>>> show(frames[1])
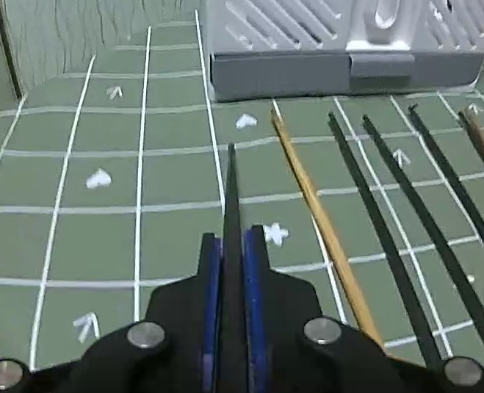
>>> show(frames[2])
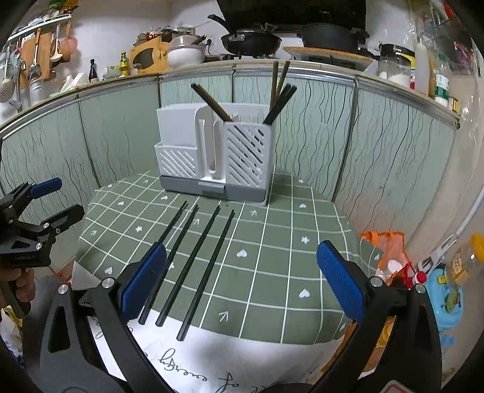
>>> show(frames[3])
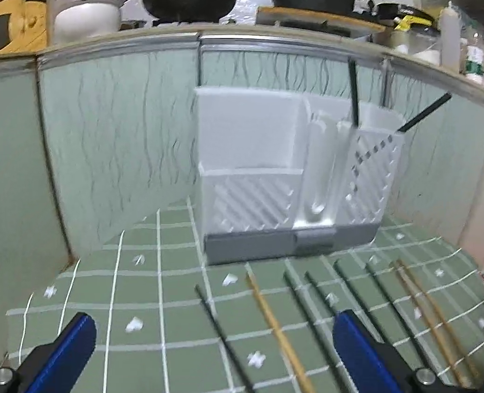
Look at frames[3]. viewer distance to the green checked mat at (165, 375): 0.18 meters.
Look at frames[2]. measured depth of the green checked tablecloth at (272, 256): 0.27 meters.
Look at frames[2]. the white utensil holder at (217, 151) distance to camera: 0.33 meters.
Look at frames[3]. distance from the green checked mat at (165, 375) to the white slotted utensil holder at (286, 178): 0.22 meters.
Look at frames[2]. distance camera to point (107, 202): 0.36 meters.
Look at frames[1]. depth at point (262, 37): 0.30 meters.
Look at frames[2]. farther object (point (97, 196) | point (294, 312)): Point (97, 196).
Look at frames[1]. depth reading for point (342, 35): 0.31 meters.
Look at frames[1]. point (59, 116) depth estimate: 0.31 meters.
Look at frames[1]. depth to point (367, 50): 0.32 meters.
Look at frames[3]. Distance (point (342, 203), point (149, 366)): 0.27 meters.
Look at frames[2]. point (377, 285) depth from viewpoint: 0.06 meters.
